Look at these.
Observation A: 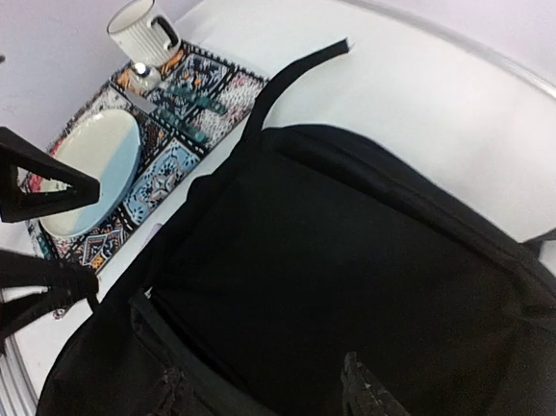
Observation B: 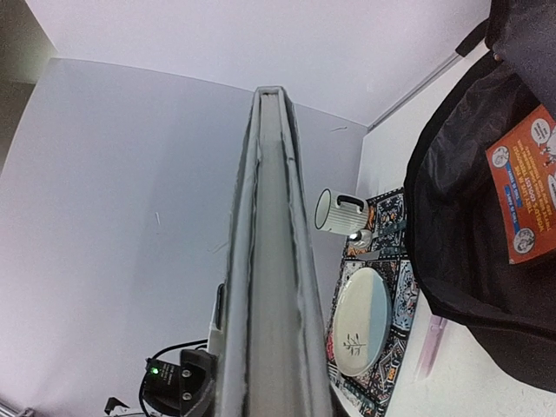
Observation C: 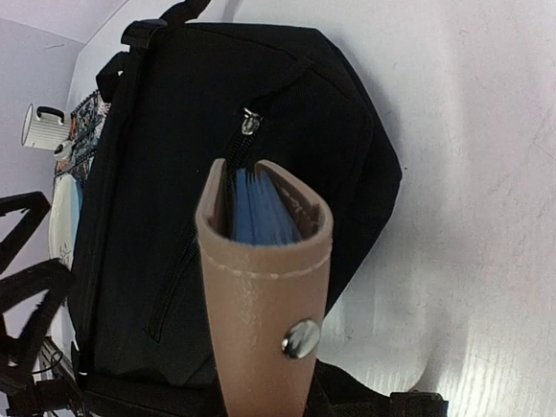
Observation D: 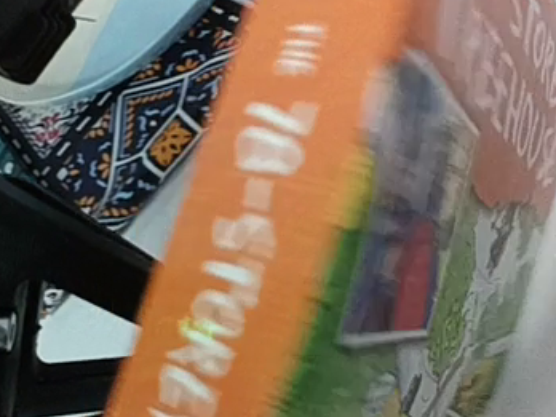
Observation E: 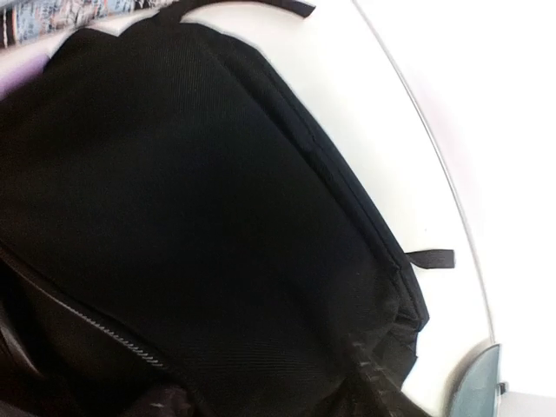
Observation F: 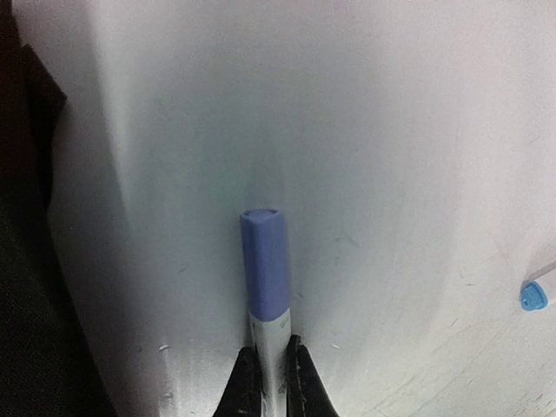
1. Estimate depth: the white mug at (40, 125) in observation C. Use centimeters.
Approximately 54.6 centimetres.
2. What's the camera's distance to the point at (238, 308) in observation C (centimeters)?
I'd say 5.6 centimetres.
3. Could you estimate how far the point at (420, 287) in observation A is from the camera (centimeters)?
The camera is 25.4 centimetres from the point at (420, 287) in observation A.
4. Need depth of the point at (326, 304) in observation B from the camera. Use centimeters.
67.0 centimetres or so.
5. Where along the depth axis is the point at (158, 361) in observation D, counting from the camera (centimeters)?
I'd say 7.1 centimetres.
